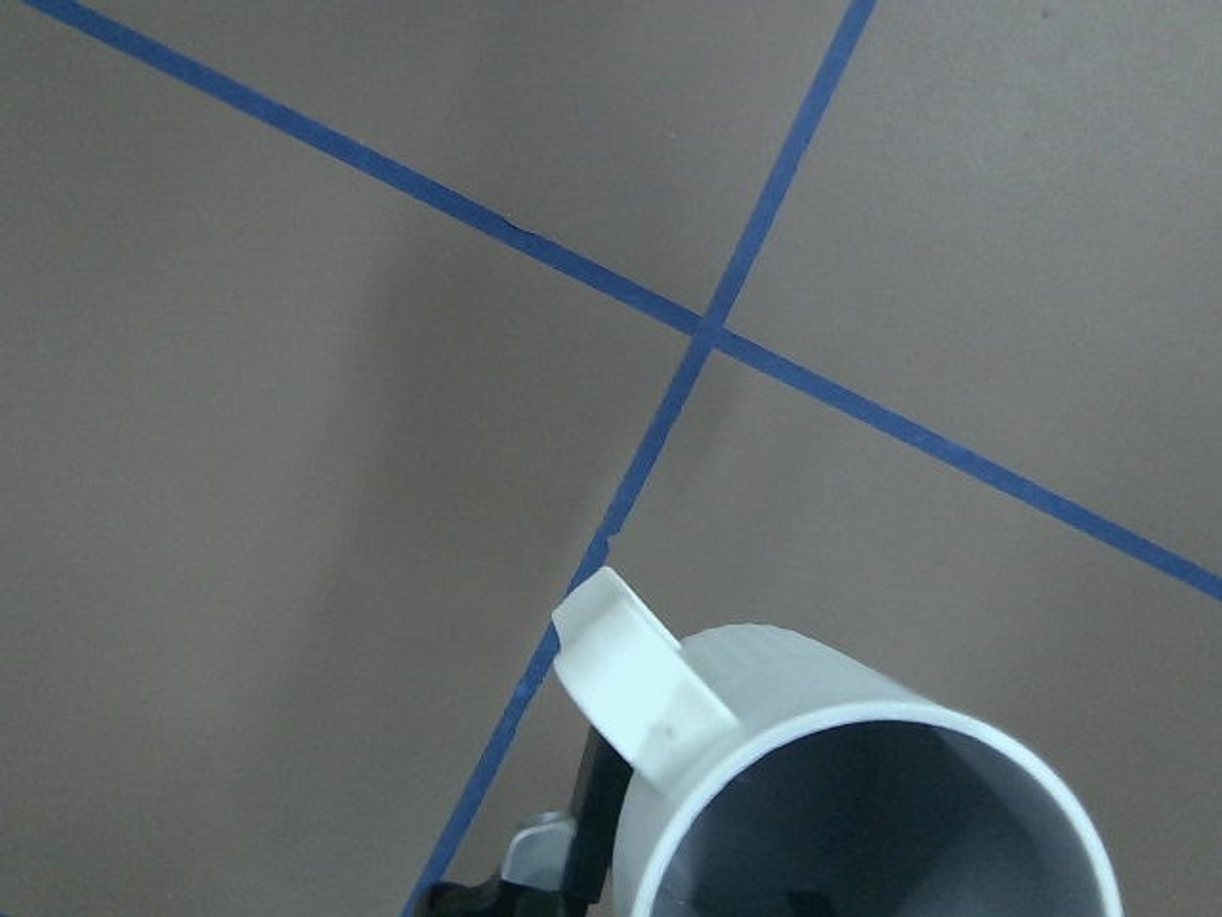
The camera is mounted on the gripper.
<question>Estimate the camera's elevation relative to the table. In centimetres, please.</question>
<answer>39.7 cm</answer>
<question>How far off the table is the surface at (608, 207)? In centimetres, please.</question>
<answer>0.0 cm</answer>
